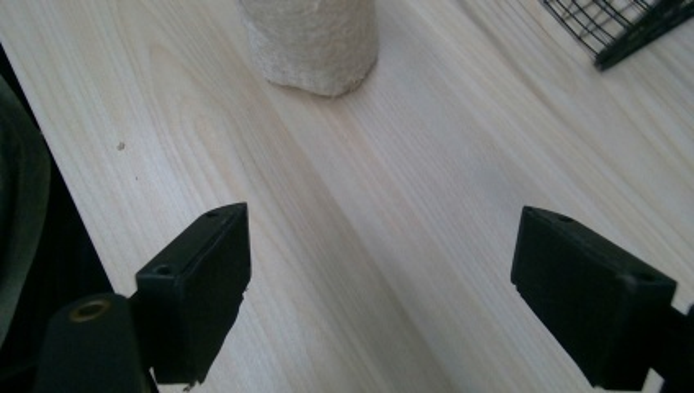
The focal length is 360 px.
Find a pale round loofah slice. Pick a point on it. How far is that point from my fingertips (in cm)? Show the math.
Where the fingertips would meet: at (374, 217), depth ≈ 11.2 cm
Pale round loofah slice: at (311, 36), depth ≈ 14.0 cm
Ahead = object depth − fingertip depth = 14.0 − 11.2 = 2.8 cm
Right of the fingertips ≈ -2.2 cm
Down from the fingertips ≈ -6.9 cm
Total distance = √(ahead² + right² + down²) = √(2.8² + (-2.2)² + (-6.9)²) = 7.8 cm
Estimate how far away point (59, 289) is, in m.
0.255
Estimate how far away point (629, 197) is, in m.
0.165
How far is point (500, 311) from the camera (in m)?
0.155
